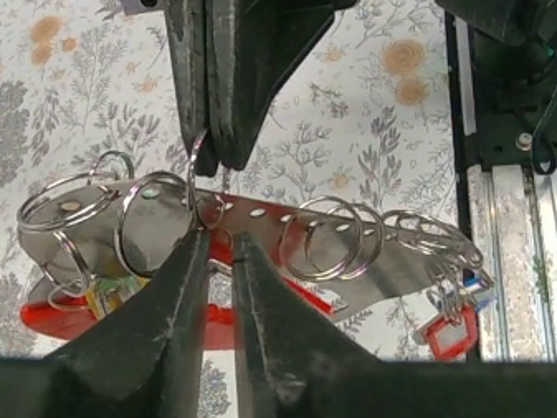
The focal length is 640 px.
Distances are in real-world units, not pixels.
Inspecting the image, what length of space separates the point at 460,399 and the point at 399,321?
1.568ft

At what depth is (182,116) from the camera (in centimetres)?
13.7

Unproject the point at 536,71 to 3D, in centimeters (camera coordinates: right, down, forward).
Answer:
(20.6, -11.1, 52.4)

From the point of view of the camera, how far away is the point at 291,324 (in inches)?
3.65

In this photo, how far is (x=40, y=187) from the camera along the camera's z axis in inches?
26.09

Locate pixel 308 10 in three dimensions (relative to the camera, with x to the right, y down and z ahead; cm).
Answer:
(0.9, -5.9, 18.7)

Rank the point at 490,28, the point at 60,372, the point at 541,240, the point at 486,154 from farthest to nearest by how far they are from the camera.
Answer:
the point at 486,154, the point at 541,240, the point at 490,28, the point at 60,372

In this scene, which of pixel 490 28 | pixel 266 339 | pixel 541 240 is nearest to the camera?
pixel 266 339

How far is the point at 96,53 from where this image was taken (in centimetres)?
72.8

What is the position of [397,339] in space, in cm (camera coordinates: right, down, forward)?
(8.8, 9.7, 49.6)

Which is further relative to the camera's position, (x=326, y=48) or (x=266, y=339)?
(x=326, y=48)

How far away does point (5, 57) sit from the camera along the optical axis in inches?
30.51

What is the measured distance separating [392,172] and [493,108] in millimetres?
97

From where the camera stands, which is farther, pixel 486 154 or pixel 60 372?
pixel 486 154

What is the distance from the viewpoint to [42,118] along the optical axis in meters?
0.707

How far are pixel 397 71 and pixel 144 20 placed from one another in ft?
1.019

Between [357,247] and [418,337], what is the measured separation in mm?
326

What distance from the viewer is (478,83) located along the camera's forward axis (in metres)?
0.553

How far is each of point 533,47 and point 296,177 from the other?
0.219 metres

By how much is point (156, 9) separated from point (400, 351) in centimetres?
35.5

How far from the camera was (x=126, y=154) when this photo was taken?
64.8cm

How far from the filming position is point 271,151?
59.8cm

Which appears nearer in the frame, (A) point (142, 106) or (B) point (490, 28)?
(B) point (490, 28)
